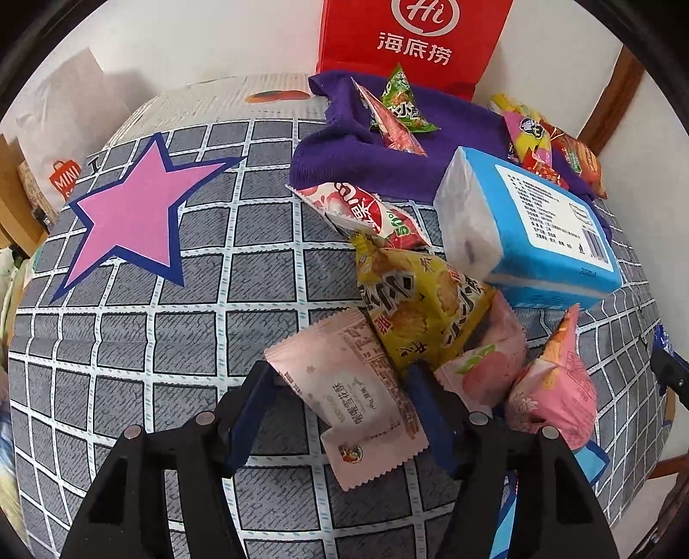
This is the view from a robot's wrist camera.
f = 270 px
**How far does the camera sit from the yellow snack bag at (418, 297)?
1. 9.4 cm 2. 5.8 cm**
1

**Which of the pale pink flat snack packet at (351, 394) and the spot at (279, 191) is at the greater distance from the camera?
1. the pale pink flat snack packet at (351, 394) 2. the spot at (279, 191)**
2

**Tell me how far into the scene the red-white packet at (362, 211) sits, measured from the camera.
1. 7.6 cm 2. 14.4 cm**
2

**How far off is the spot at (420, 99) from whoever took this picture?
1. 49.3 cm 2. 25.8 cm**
2

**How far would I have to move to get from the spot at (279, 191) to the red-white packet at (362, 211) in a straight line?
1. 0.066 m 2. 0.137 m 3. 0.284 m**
1

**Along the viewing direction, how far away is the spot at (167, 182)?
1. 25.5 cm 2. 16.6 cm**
2

